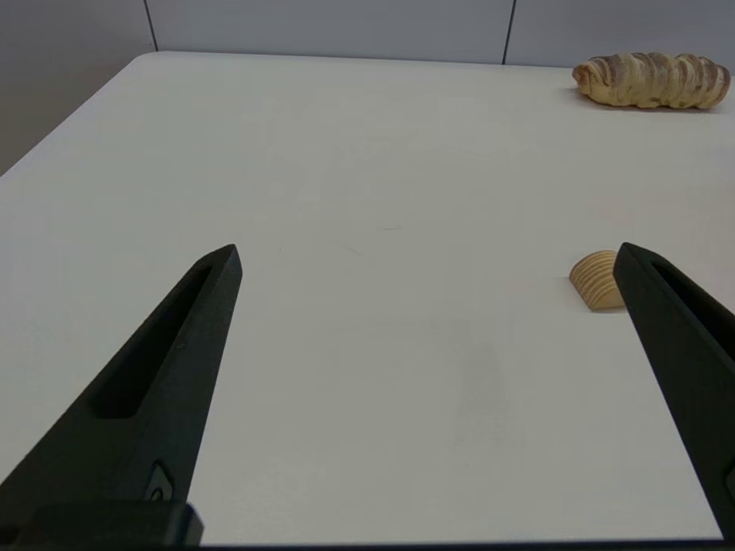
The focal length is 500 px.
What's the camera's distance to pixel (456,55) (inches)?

22.6 inches

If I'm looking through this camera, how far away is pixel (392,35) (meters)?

0.562 meters

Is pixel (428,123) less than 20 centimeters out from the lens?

nope

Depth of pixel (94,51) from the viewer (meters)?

0.576 meters

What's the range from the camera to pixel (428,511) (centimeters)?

18.2 centimeters

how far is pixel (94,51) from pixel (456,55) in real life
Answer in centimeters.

41.0 centimeters

